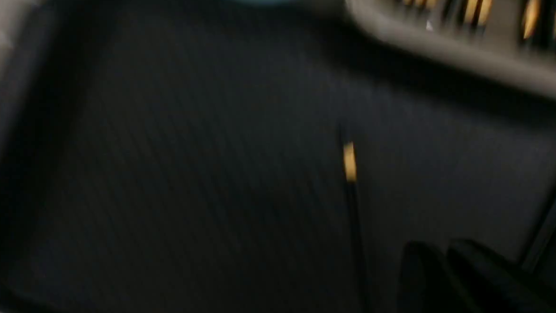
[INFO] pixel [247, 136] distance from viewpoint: 28 centimeters
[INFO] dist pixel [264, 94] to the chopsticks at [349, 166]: 7 centimeters
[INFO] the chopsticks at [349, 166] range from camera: 28 centimeters
